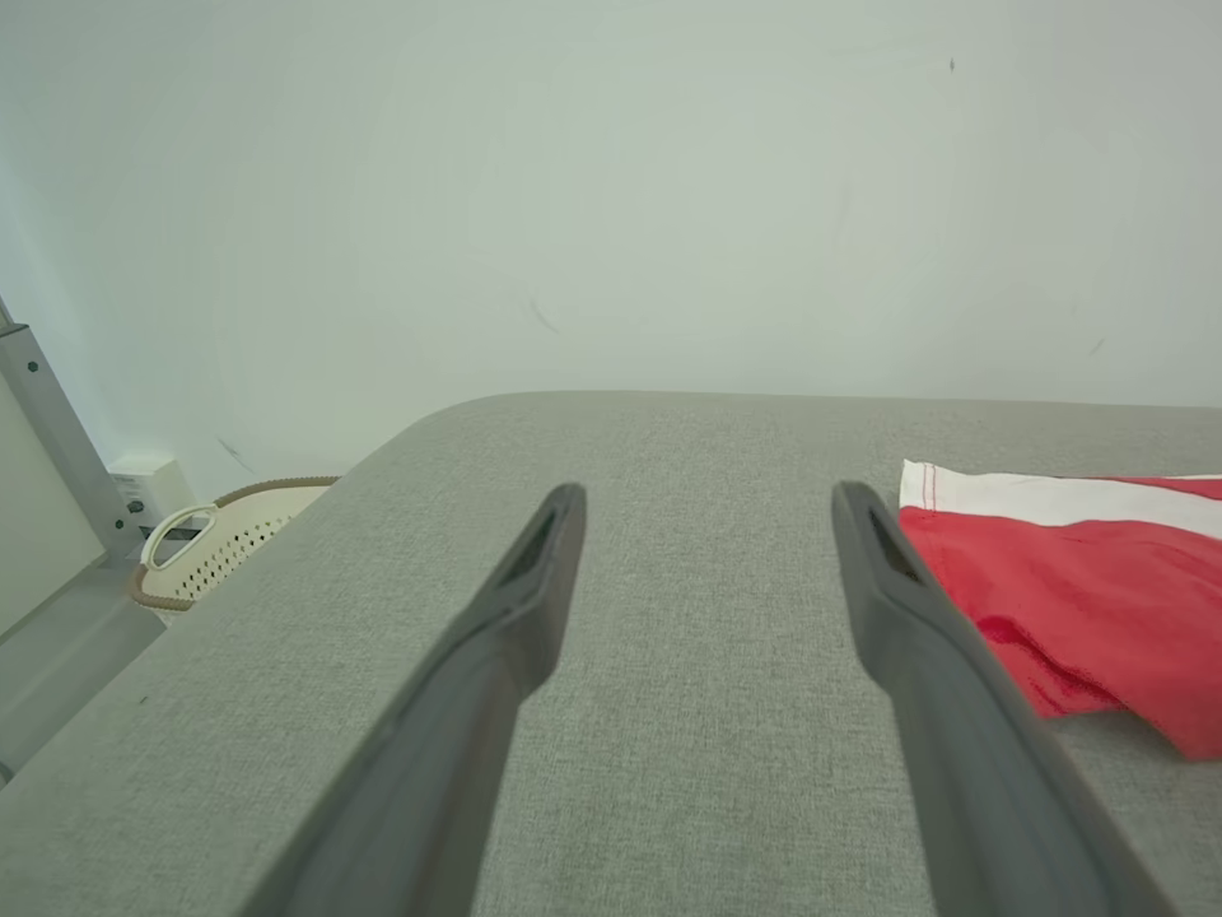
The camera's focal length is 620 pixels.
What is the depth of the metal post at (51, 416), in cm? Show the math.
Physical size ~ 28.2 cm
Edges: (1, 327), (127, 547)
Size in the image = sqrt((127 - 1)**2 + (547 - 327)**2) = 254 px
Distance = focal length * physical size / size in the image = 620 * 28.2 / 254 = 68.8 cm
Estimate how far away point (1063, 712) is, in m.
0.196
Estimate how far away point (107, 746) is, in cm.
23.5
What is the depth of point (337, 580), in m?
0.305
